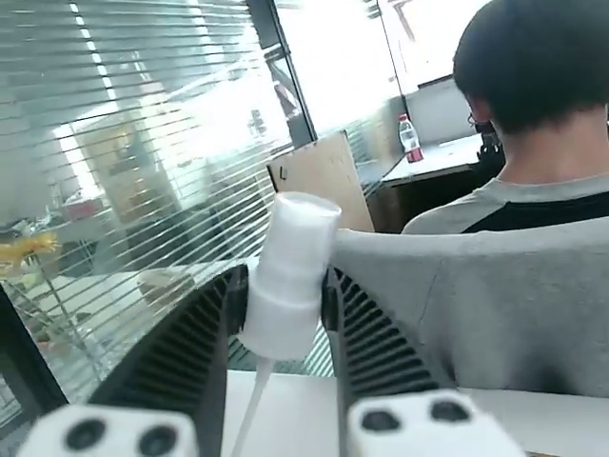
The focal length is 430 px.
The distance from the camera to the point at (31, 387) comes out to 67 cm.
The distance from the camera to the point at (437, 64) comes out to 240 cm.
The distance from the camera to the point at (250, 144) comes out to 123 cm.
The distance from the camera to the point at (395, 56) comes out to 247 cm.
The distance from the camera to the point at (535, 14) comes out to 47 cm.
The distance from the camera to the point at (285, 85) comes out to 146 cm.
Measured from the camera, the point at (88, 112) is 85 cm away.
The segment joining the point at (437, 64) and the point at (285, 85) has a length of 130 cm.
